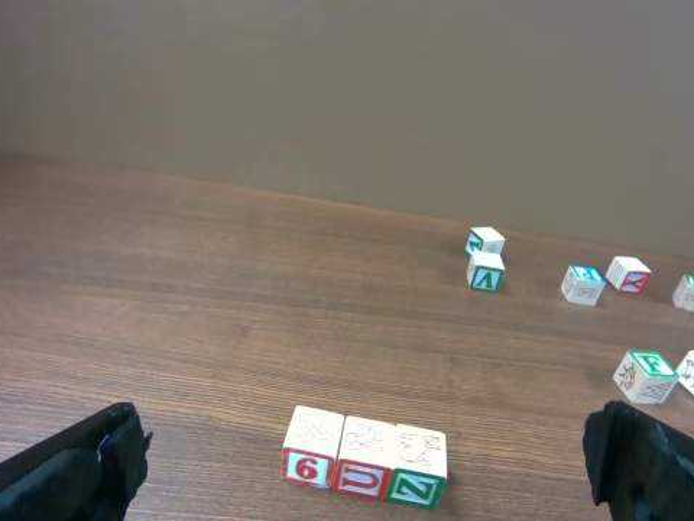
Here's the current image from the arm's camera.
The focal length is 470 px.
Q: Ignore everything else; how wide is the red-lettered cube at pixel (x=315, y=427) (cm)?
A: 3.0
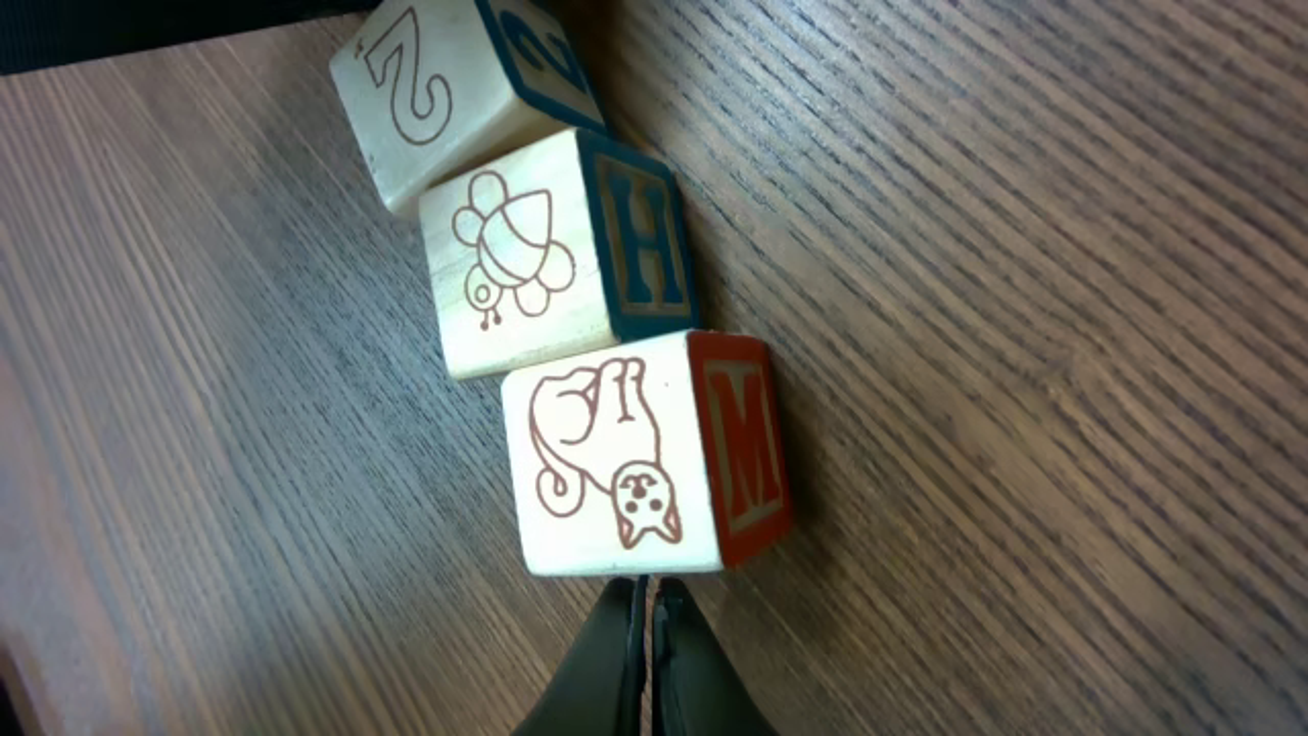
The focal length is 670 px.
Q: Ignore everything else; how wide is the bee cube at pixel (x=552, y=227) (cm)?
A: 4.0
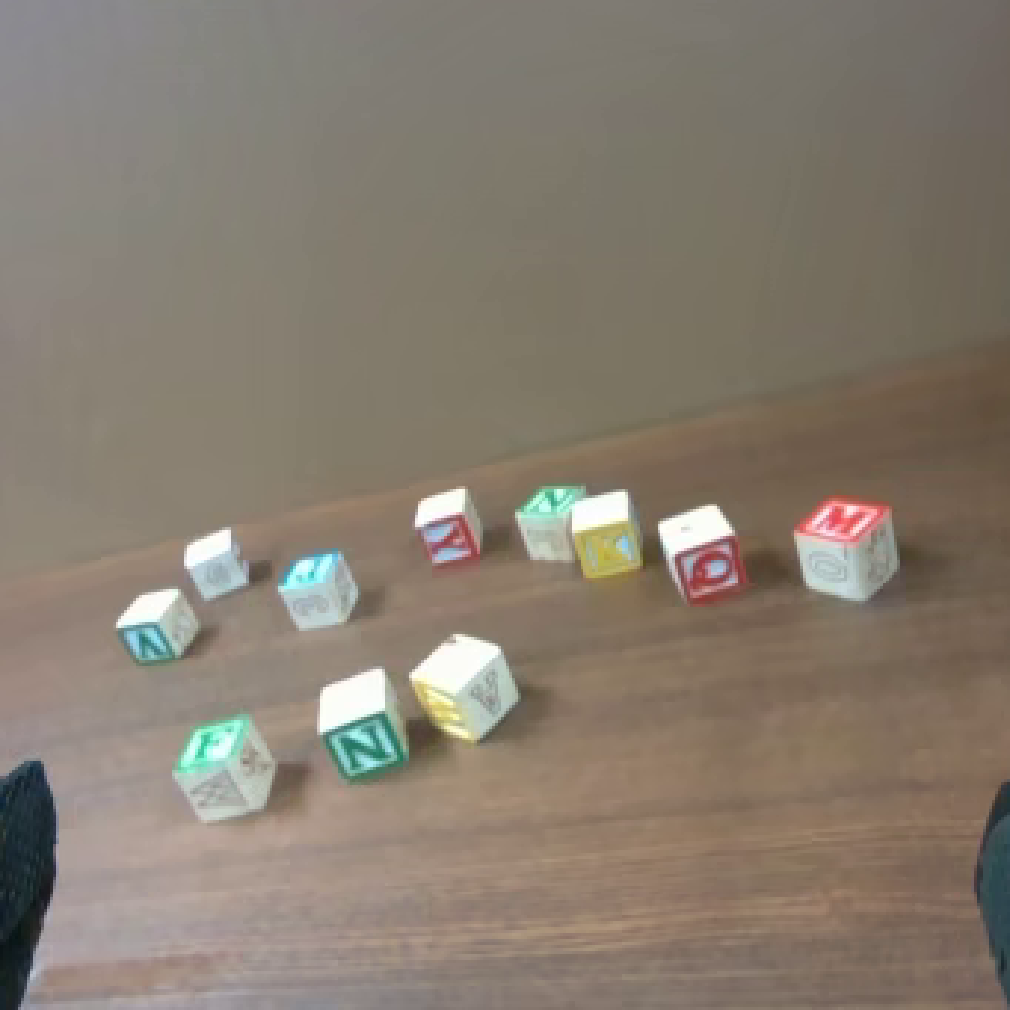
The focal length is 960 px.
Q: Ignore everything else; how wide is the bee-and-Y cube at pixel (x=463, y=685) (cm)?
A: 4.1
